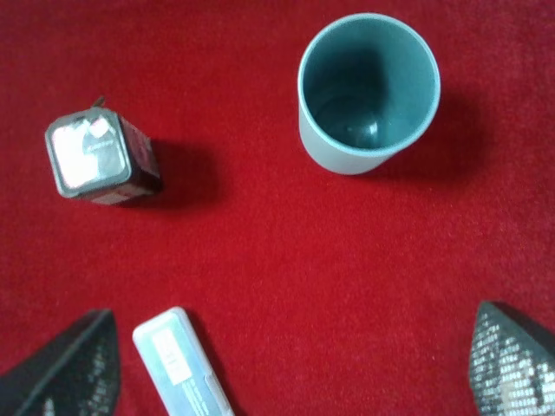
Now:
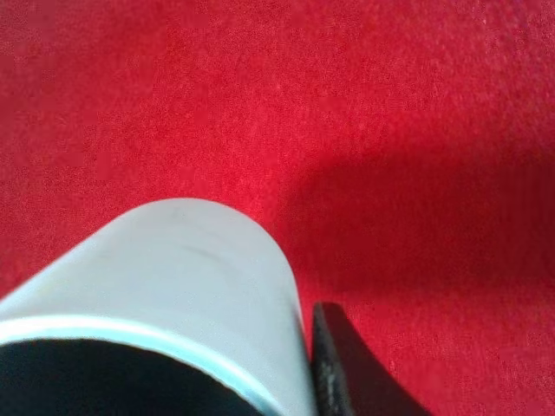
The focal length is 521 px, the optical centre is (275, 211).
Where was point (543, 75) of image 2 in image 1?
[540, 88]
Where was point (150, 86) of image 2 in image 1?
[317, 22]
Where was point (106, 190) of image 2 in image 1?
[265, 74]
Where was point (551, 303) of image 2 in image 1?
[514, 218]
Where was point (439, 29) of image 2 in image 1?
[492, 46]
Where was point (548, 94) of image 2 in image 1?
[540, 99]
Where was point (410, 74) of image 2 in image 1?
[470, 64]
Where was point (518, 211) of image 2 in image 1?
[508, 159]
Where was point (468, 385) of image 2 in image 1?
on the gripper
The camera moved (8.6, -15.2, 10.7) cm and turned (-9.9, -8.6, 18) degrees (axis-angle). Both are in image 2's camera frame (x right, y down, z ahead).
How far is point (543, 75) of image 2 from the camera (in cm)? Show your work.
In image 1: (540, 88)
Lens distortion: small
Corrected for the turn = (540, 88) rotated by (9.9, 8.6, -18) degrees = (595, -133)
Shift in y = -133 - 75 = -208 px
Pixels from centre = -133 - 211 = -344 px
Depth = (focal length * move down - pixels from centre * move ahead) / shift = (521 * (-15.2) - (-344) * 10.7) / (-208) = (-7919.2 - (-3680.8)) / (-208) = -4238.4 / (-208) = 20.4 cm
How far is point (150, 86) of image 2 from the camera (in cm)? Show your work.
In image 1: (317, 22)
Lens distortion: small
Corrected for the turn = (317, 22) rotated by (9.9, 8.6, -18) degrees = (321, -108)
Shift in y = -108 - 86 = -194 px
Pixels from centre = -108 - 211 = -319 px
Depth = (focal length * move down - pixels from centre * move ahead) / shift = (521 * (-15.2) - (-319) * 10.7) / (-194) = (-7919.2 - (-3413.3)) / (-194) = -4505.9 / (-194) = 23.2 cm
